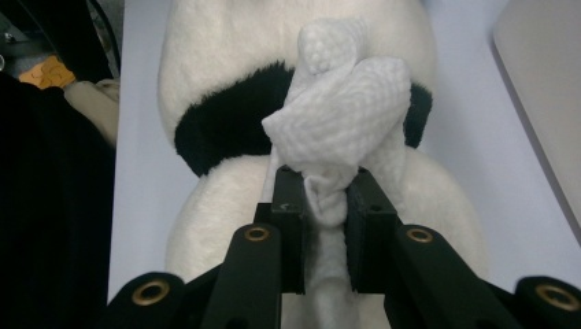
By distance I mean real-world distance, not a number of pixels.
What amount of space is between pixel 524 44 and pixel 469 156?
0.098 metres

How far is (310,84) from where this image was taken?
9.3 centimetres

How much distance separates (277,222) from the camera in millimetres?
75

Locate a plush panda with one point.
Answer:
(287, 76)

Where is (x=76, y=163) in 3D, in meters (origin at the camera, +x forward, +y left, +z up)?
(0.286, 0.207, 0.001)

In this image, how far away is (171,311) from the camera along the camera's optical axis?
0.052 metres

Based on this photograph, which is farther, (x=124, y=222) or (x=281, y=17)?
(x=124, y=222)

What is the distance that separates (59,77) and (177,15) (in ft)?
4.132

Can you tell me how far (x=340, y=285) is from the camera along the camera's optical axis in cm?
8.3

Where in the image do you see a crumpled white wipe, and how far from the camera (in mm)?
(345, 117), 85 mm

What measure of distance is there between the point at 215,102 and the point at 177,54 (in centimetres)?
3.5

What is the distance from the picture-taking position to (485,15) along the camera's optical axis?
28.4cm

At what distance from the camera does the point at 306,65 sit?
0.095 meters

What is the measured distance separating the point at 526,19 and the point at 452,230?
0.217m

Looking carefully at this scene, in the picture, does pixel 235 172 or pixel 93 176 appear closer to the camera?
pixel 235 172

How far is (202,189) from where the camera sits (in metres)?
0.117

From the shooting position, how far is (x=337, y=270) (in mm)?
85

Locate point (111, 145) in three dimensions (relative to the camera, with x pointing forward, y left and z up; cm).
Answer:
(33.4, 20.1, 2.2)

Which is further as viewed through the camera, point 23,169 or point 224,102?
point 23,169
